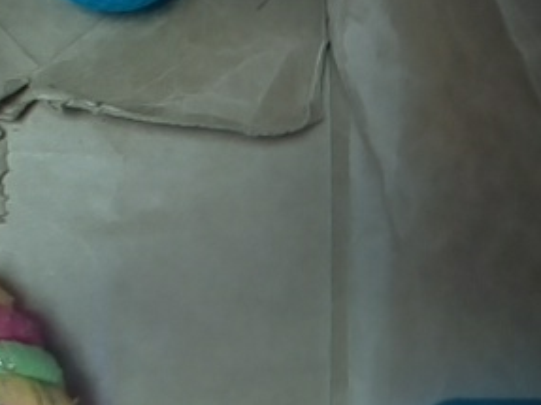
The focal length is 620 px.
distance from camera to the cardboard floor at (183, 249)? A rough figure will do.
156 mm
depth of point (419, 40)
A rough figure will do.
151 mm
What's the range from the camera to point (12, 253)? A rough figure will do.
148 mm
